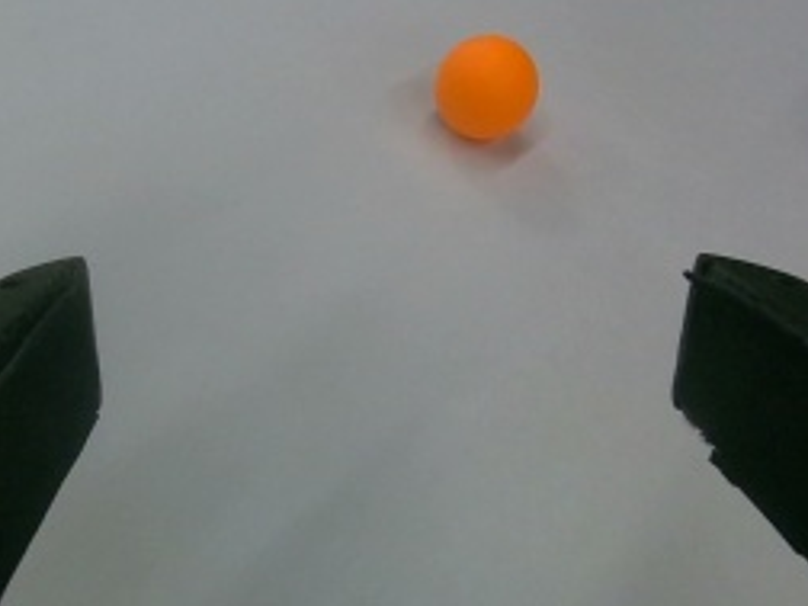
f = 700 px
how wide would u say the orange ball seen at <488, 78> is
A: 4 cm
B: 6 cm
A
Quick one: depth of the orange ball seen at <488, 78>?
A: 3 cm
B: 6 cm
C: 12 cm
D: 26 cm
D
